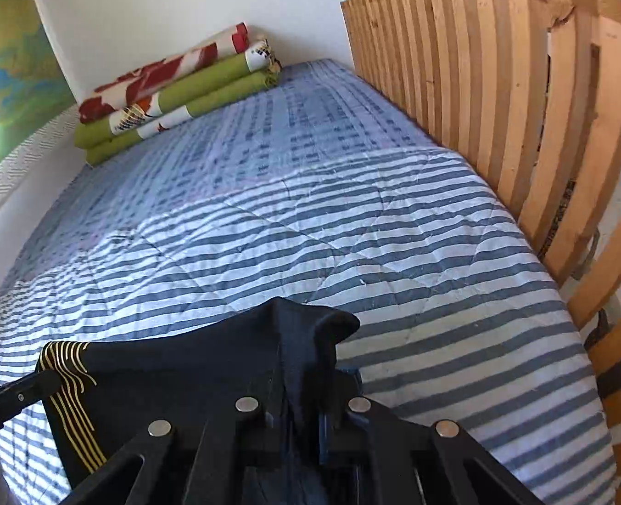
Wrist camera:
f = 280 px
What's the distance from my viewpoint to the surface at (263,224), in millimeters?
306 millimeters
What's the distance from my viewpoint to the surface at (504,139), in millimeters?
237 millimeters
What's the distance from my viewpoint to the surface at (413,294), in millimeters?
207 millimeters
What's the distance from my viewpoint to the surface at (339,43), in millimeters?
978 millimeters
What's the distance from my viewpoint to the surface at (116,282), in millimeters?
306 millimeters
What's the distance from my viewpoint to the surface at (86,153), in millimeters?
849 millimeters
